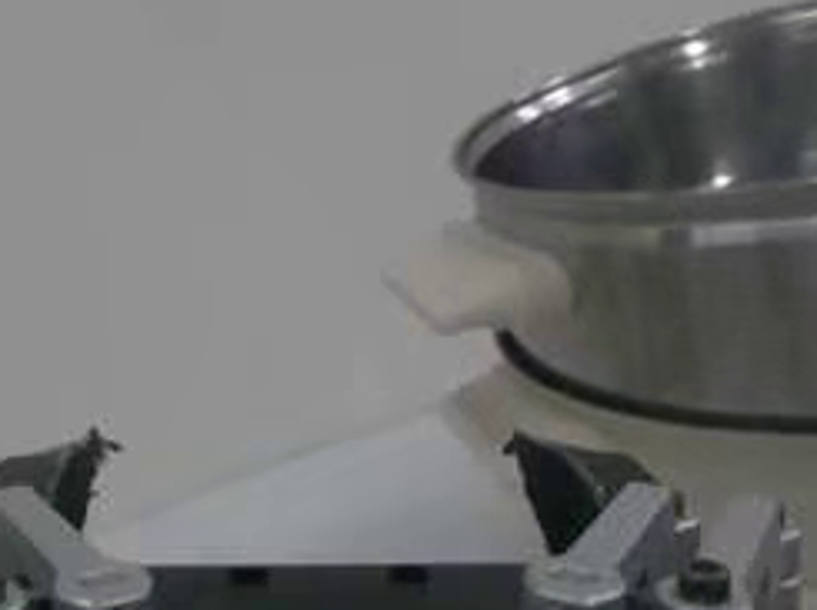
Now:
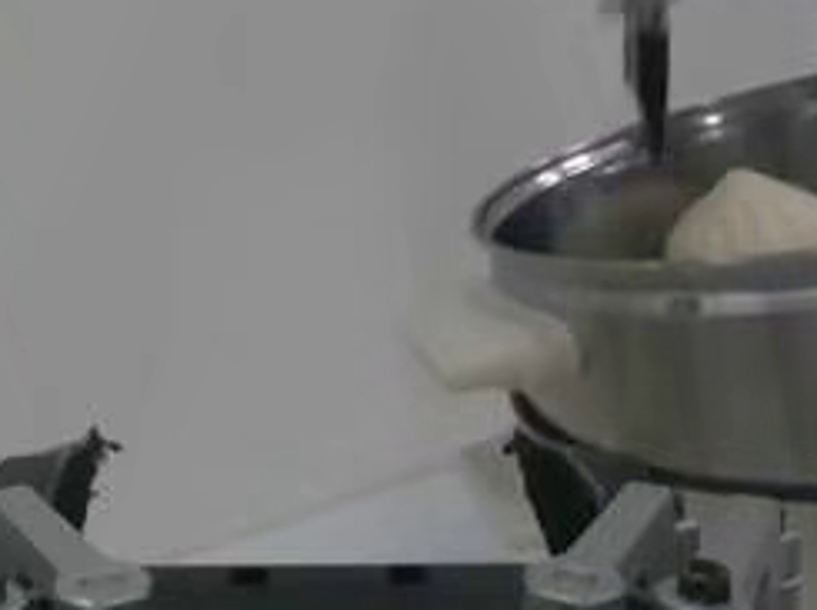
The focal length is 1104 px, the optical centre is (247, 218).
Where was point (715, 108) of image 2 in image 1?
[698, 37]
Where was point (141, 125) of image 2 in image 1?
[109, 72]
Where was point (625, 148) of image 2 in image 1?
[609, 79]
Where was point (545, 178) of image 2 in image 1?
[525, 112]
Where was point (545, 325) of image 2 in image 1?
[533, 261]
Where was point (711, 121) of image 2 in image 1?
[694, 51]
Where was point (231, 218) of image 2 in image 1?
[204, 165]
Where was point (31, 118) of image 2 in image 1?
out of view
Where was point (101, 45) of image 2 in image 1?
out of view
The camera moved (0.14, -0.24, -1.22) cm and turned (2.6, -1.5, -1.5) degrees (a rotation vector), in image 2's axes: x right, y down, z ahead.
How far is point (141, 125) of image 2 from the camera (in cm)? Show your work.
Match in image 1: (109, 72)
Lens distortion: small
With the camera's turn undone = (109, 72) rotated by (-2.6, 1.5, 1.5) degrees = (142, 120)
Parallax in y = 120 − 125 = -5 px, too small to triangulate
Estimated depth ≈ 66.5 cm
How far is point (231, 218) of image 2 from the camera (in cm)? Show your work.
Match in image 1: (204, 165)
Lens distortion: small
With the camera's turn undone = (204, 165) rotated by (-2.6, 1.5, 1.5) degrees = (234, 214)
Parallax in y = 214 − 218 = -4 px, too small to triangulate
Estimated depth ≈ 68.2 cm
